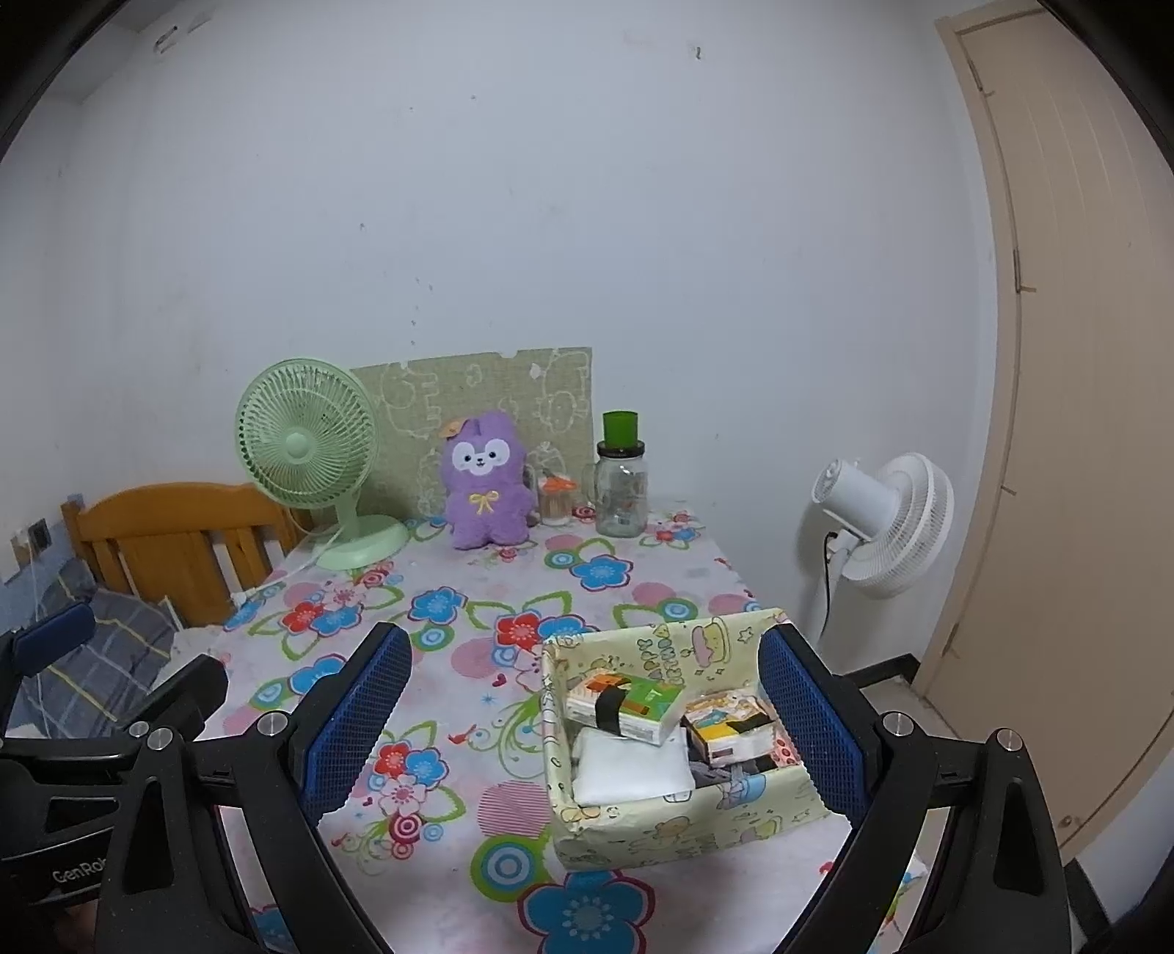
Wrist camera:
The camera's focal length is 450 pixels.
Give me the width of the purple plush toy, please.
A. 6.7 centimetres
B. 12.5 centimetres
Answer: B
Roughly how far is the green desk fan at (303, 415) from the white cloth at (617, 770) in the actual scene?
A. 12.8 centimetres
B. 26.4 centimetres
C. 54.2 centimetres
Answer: C
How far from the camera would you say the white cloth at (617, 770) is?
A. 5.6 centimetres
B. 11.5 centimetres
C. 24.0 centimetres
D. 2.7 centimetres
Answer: C
